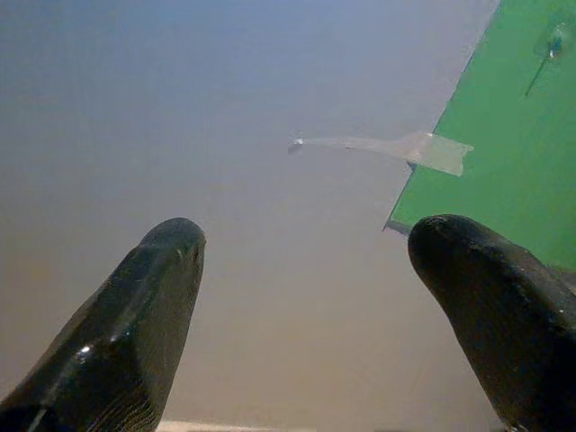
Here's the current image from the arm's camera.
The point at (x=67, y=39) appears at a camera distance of 38 cm.
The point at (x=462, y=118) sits 47 cm from the camera.
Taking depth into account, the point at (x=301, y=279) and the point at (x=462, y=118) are 32 cm apart.
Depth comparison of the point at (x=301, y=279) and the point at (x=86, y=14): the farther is the point at (x=301, y=279).
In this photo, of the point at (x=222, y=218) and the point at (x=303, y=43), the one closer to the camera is the point at (x=303, y=43).
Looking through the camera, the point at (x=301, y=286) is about 56 cm away.
